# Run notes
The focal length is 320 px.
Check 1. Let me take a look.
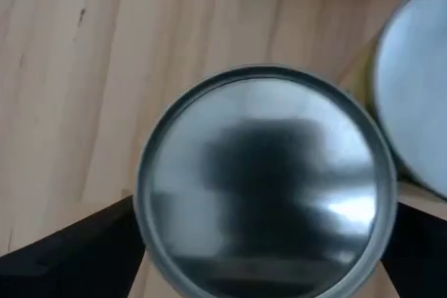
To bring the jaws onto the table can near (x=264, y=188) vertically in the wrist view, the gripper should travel 22 millimeters up.
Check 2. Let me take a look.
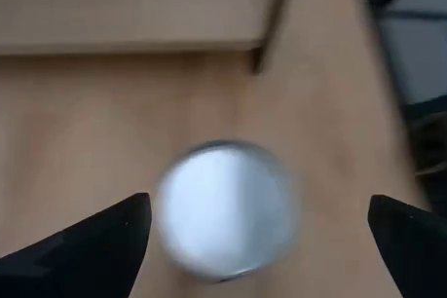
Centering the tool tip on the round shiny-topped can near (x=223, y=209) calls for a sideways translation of 17 millimeters to the left.
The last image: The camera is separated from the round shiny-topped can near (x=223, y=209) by 149 millimeters.
